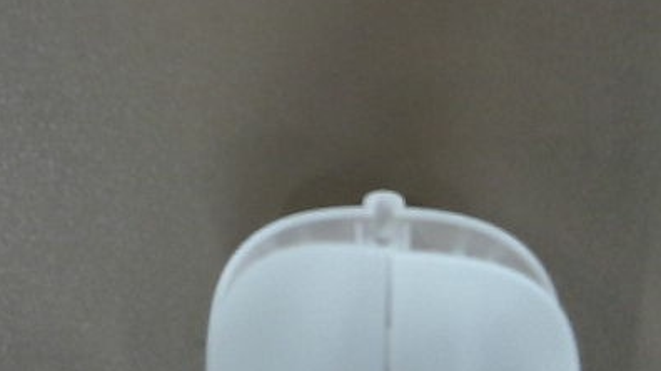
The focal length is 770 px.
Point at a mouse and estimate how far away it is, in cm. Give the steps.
Pixel: (389, 366)
Edges: (206, 344), (576, 344)
Apparent size = 576 - 206 = 370 px
Actual size ≈ 6.1 cm
Distance from the camera = focal length * actual size / apparent size = 770 * 6.1 / 370 = 12.7 cm
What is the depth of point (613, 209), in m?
0.126
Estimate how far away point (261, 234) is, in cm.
13.1
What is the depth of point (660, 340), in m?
0.136
